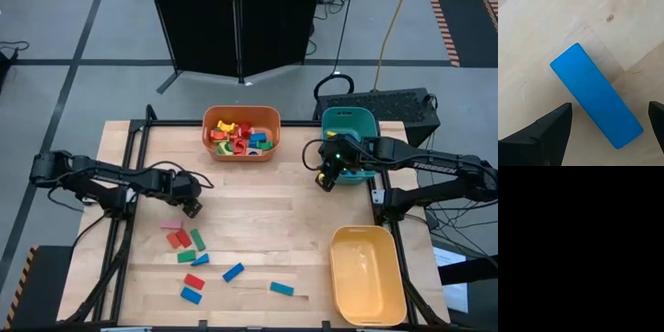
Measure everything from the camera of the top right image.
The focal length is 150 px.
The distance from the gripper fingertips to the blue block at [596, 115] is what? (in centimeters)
1.6 centimeters
